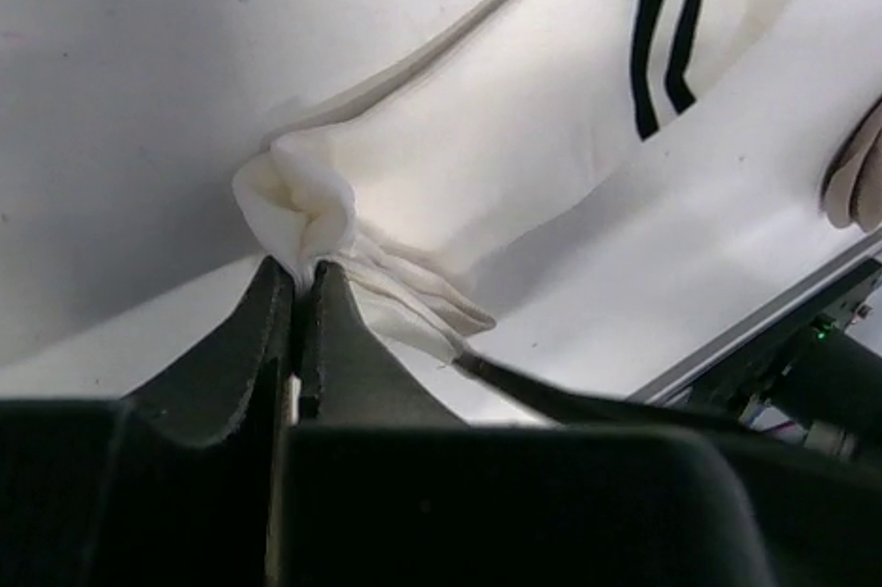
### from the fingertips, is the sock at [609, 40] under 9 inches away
Yes.

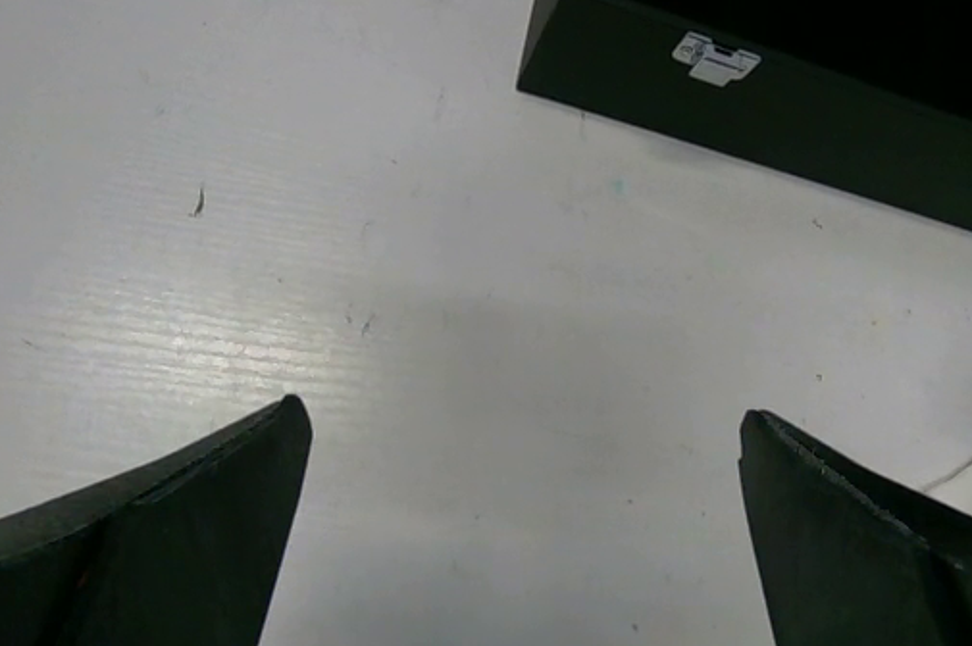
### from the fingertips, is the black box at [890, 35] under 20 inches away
Yes.

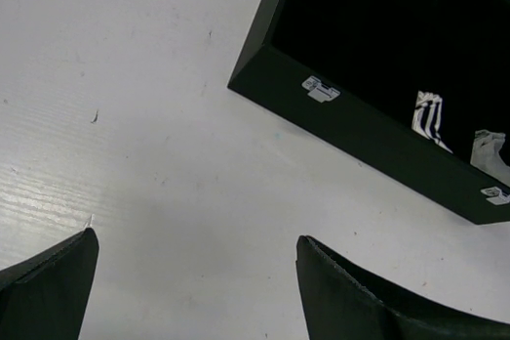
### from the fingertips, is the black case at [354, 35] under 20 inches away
Yes.

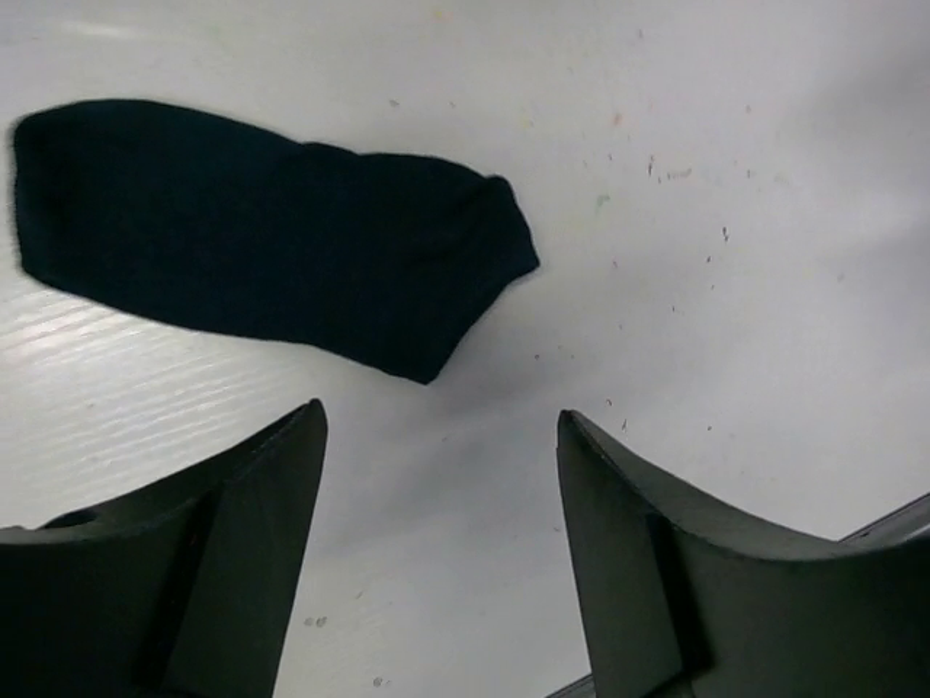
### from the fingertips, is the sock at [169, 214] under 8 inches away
Yes.

